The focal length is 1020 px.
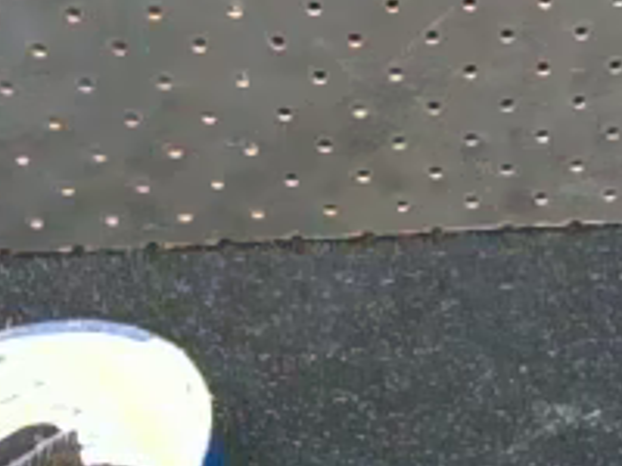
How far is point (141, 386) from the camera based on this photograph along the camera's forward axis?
28.8 centimetres

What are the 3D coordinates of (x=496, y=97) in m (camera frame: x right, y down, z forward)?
(0.065, -0.048, 0.355)

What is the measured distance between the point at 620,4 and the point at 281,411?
0.566 ft

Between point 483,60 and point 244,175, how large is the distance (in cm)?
9.7

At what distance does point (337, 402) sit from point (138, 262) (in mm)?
109

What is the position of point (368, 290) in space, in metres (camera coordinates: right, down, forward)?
(0.022, 0.020, 0.366)

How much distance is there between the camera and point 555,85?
1.150 ft

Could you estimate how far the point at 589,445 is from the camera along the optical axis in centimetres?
29.4

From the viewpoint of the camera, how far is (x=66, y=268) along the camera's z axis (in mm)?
399

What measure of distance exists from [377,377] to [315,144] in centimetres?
9.0

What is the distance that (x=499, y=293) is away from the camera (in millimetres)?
355

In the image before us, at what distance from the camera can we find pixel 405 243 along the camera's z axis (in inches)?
15.19

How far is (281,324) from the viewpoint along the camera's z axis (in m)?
0.359

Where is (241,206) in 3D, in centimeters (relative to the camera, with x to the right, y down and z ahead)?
(-2.4, -1.0, 38.9)

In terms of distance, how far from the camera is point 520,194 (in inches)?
14.81

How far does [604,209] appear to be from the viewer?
1.235 ft
